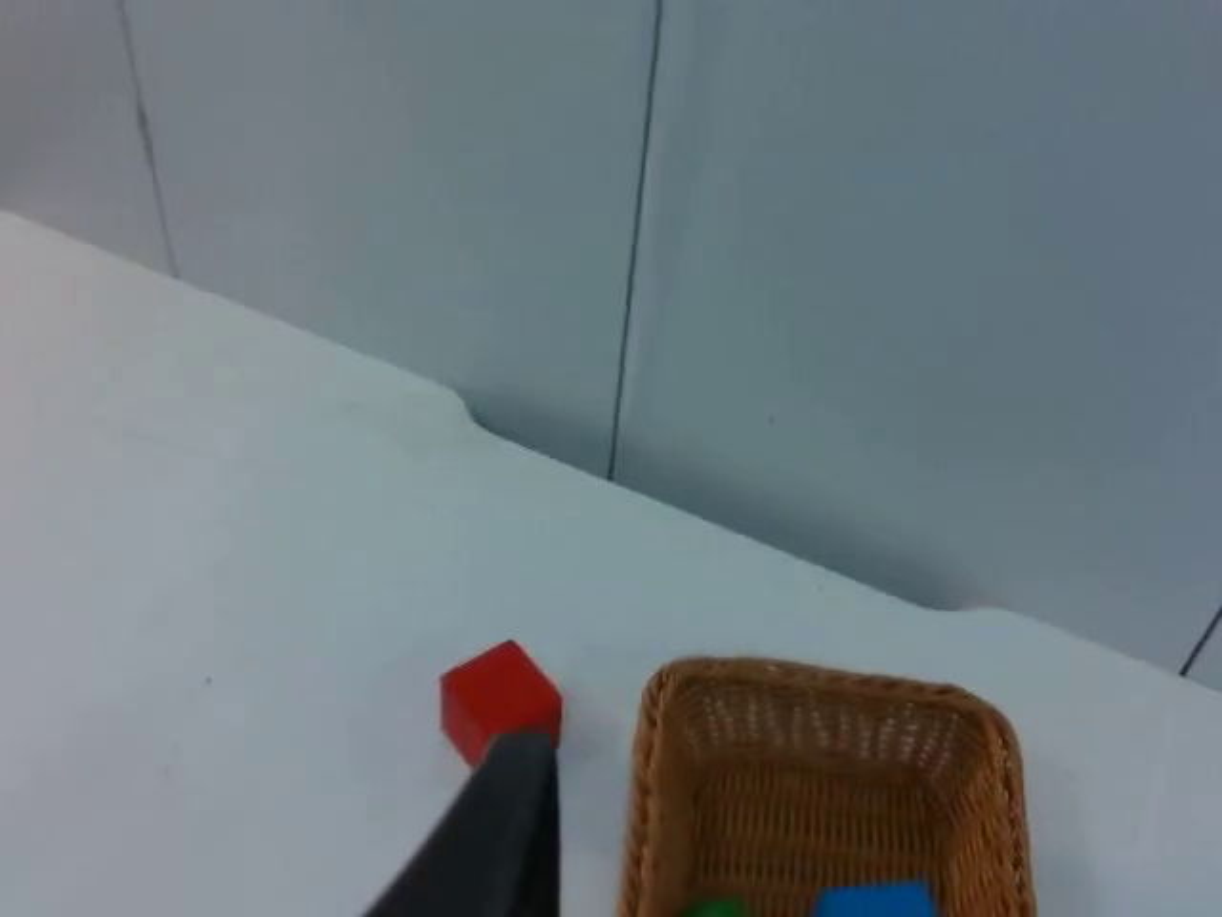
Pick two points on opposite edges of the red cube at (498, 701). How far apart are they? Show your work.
Real size ≈ 6.4 cm
Edge pixels: (442, 715), (556, 688)
Size in pixels = sqrt((556 - 442)^2 + (715 - 688)^2) = 117 px
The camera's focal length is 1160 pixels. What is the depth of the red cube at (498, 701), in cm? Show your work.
Distance = focal length * real size / size in pixels = 1160 * 6.4 / 117 = 63.5 cm
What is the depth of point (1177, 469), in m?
0.65
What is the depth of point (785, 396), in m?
0.74
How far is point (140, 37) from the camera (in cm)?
80.8
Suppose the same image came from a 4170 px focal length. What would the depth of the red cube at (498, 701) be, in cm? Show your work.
Distance = focal length * real size / size in pixels = 4170 * 6.4 / 117 = 228.1 cm
